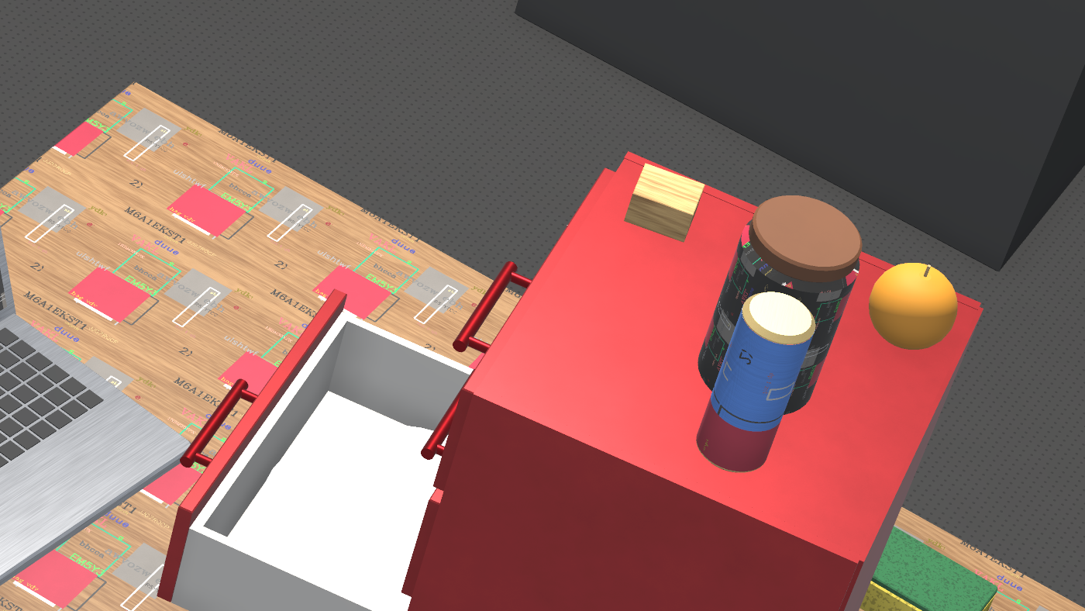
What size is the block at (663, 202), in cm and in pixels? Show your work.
Actual size ≈ 4.9 cm
Edge pixels: (633, 191), (694, 213)
Size in the image = sqrt((694 - 633)^2 + (213 - 191)^2) = 65 px
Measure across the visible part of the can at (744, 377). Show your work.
Actual size ≈ 5.2 cm
Edge pixels: (720, 369), (789, 394)
Size in the image = sqrt((789 - 720)^2 + (394 - 369)^2) = 73 px
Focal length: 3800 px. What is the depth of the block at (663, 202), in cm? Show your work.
Distance from the camera = focal length * actual size / size in the image = 3800 * 4.9 / 65 = 286.5 cm
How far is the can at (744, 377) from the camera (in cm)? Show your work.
Distance from the camera = focal length * actual size / size in the image = 3800 * 5.2 / 73 = 270.7 cm
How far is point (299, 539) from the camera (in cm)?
303.5
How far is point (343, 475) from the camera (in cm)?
310.4
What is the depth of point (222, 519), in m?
2.98
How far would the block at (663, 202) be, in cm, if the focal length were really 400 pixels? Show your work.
Distance from the camera = focal length * actual size / size in the image = 400 * 4.9 / 65 = 30.2 cm
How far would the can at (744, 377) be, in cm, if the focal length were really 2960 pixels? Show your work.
Distance from the camera = focal length * actual size / size in the image = 2960 * 5.2 / 73 = 210.8 cm
